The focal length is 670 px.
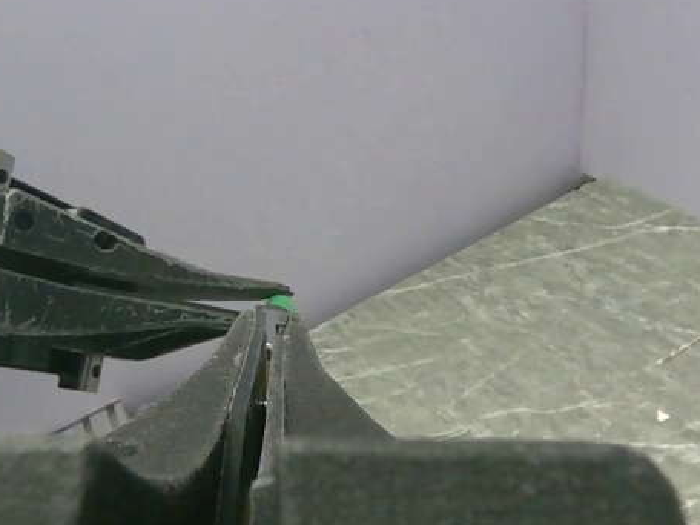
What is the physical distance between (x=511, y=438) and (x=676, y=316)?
237 mm

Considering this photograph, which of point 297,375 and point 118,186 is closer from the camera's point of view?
point 297,375

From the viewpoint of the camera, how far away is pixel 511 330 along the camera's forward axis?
0.758 m

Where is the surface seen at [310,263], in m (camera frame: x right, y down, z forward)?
(-0.049, 0.001, 0.814)

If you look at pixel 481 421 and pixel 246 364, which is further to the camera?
pixel 481 421

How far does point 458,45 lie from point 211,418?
761 mm

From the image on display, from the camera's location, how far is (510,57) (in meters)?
0.830

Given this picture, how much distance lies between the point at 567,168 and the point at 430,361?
0.406 m

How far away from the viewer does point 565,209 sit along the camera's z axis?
91.8cm

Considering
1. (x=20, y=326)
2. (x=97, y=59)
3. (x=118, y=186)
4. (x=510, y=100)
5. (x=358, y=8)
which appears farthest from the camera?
(x=510, y=100)

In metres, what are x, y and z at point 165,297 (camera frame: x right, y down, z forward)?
(-0.076, 0.014, 0.267)

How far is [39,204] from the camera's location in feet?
0.772

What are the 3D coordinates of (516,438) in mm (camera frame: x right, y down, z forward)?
(156, 165, 646)

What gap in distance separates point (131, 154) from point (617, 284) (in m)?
0.555

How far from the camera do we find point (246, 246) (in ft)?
2.481

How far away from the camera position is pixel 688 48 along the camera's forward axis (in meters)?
0.763

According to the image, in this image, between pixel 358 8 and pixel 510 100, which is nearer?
pixel 358 8

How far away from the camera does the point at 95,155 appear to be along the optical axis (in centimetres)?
62.0

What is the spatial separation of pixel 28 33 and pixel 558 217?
2.210 feet

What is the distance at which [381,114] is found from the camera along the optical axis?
0.769 m

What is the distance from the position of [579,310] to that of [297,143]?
0.364 metres

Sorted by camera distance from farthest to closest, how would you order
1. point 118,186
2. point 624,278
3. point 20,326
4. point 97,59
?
point 624,278
point 118,186
point 97,59
point 20,326

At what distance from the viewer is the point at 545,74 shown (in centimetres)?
87.3
